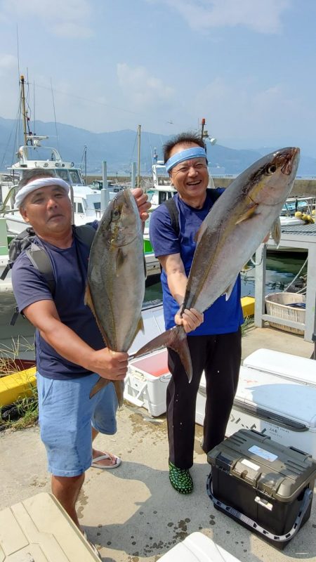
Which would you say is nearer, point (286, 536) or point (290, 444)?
point (286, 536)

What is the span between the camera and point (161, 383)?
3596mm

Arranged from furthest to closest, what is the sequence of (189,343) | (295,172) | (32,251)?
(189,343)
(32,251)
(295,172)

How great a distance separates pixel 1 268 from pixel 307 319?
8197 millimetres

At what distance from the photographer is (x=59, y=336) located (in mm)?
1854

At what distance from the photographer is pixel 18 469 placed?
3061 mm

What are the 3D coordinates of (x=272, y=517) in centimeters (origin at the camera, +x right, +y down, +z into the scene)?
(68, 142, 222)

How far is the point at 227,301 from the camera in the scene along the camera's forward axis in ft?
8.45

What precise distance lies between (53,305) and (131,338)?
1.52ft

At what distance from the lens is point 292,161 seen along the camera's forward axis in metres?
1.73

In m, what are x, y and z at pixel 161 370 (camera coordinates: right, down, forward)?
(0.04, 0.98, 4.08)

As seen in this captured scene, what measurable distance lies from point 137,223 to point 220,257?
0.51m

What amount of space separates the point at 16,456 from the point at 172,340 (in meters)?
2.03

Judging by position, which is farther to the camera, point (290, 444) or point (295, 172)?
point (290, 444)

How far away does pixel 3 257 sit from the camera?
412 inches

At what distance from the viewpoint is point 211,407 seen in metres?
2.85

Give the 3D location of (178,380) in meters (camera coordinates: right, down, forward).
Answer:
(0.15, 0.70, 2.62)

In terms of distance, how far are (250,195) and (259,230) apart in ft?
0.58

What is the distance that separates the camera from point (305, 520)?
93.4 inches

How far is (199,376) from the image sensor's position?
2.66 m

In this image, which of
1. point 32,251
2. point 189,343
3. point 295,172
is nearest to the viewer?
point 295,172

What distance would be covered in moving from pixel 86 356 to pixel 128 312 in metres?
0.30

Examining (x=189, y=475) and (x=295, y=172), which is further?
(x=189, y=475)
